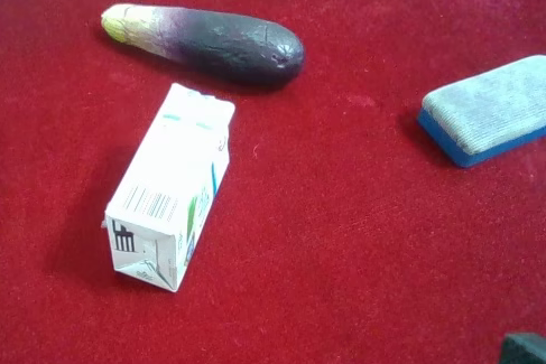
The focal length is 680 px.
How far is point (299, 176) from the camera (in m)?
0.460
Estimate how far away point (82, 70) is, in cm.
50.9
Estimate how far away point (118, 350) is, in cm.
38.3
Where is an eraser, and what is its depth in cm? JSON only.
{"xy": [487, 114], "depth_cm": 46.4}
